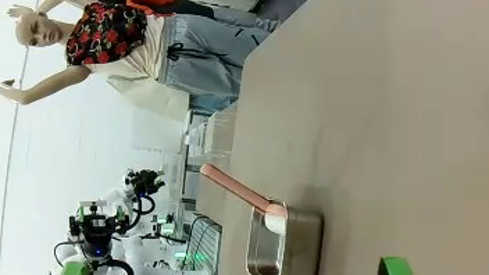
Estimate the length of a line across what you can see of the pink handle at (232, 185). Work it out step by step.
Physical size ≈ 11.1 cm
Edge pixels: (203, 167), (269, 208)
Size in pixels = √((269 − 203)² + (208 − 167)²) = 78 px
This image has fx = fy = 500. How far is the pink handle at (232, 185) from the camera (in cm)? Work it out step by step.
Depth = focal length × physical size ÷ size in pixels = 500 × 11.1 ÷ 78 = 71.2 cm
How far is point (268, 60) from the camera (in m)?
1.097
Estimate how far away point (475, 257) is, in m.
0.358
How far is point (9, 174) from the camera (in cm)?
397.2
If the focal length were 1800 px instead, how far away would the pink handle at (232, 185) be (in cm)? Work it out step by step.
Depth = focal length × physical size ÷ size in pixels = 1800 × 11.1 ÷ 78 = 256.2 cm
